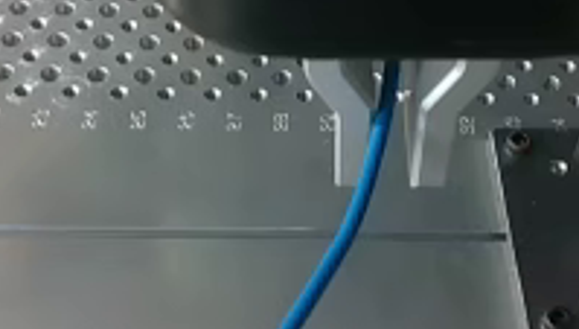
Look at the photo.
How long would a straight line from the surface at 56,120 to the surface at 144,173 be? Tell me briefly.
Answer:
Looks like 4.6 cm.
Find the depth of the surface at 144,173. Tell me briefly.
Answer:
Roughly 35.6 cm.
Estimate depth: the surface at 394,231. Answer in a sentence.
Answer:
I'd say 34.2 cm.
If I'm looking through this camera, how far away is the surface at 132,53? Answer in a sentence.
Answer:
The camera is 39.4 cm from the surface at 132,53.
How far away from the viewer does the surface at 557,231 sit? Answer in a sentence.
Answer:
It's about 33.9 cm away.
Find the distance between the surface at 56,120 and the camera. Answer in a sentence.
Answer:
It's 37.0 cm away.
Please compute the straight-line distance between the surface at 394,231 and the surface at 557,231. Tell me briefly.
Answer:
6.3 cm
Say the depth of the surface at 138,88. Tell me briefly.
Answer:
Depth: 38.1 cm.
